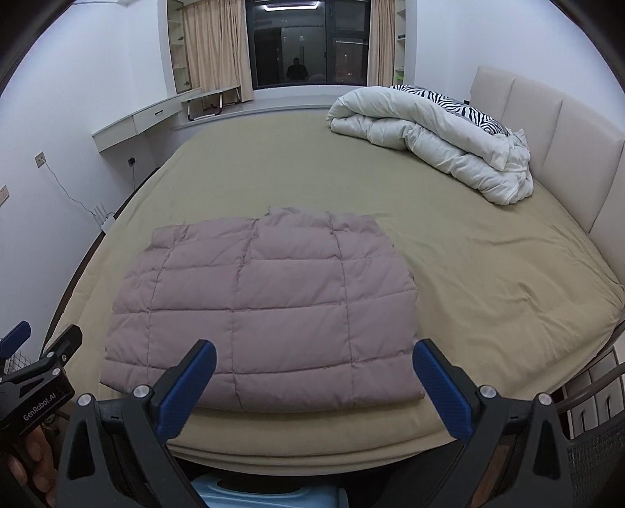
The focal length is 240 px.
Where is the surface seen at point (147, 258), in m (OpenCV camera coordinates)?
(-0.291, -0.018, 0.347)

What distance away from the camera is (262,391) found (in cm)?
22.9

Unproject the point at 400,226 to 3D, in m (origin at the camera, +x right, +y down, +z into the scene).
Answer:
(0.198, -0.095, 0.504)

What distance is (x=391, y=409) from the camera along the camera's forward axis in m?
0.237

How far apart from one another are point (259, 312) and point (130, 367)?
0.649 feet

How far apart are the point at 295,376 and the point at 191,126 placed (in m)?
2.630

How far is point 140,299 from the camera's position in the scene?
0.926ft

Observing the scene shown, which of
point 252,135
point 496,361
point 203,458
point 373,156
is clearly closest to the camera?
point 203,458

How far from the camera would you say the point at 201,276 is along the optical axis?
0.999 feet

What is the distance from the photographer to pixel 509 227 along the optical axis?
0.521 m

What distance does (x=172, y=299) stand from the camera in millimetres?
281

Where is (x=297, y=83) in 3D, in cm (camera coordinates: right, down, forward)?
(-20.4, -246.3, 246.4)

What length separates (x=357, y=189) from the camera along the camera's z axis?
2.067 feet

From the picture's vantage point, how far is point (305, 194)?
0.617m

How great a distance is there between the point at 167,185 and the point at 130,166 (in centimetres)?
176.5

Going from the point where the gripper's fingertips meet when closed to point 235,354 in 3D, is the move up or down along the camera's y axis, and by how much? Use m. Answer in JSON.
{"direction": "down", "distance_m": 0.058}

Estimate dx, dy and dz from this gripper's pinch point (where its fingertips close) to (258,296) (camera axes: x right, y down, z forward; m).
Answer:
(-0.068, -0.002, 0.157)

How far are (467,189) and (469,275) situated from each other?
1.450 ft

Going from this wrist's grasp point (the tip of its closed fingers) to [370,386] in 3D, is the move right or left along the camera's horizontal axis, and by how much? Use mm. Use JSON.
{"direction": "right", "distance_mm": 65}

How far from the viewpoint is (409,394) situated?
0.783 ft

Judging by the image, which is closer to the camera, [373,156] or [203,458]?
[203,458]

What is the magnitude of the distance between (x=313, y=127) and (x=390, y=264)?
3.459 feet

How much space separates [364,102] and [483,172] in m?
0.581

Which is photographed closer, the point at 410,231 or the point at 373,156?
the point at 410,231

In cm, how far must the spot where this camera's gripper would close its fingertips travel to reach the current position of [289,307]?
15.6

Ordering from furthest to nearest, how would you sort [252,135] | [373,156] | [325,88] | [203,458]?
[325,88] > [252,135] > [373,156] > [203,458]
